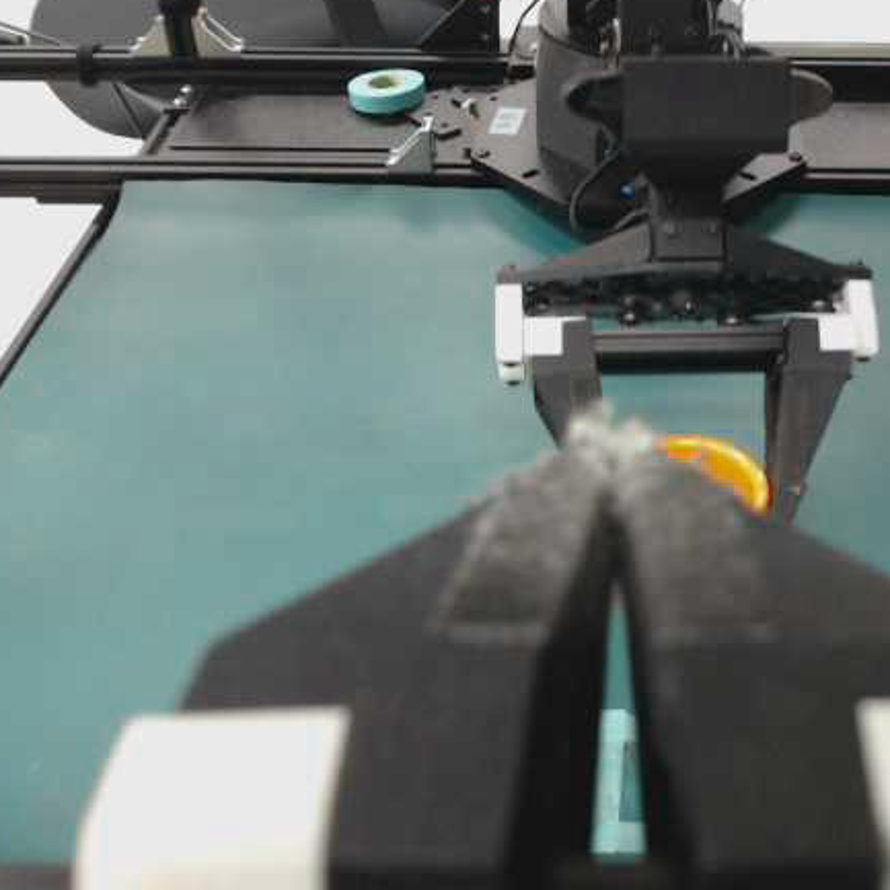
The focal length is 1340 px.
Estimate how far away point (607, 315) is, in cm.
48.7
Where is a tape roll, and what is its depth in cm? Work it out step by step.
Position in the image: (387, 89)
Edges: (349, 98), (426, 89)
Size in the image = sqrt((426 - 349)^2 + (98 - 89)^2) = 78 px
Real size: about 5.5 cm
Distance from the camera = focal length * real size / size in the image = 1340 * 5.5 / 78 = 94.5 cm
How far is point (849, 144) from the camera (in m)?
0.910
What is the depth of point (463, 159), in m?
0.869
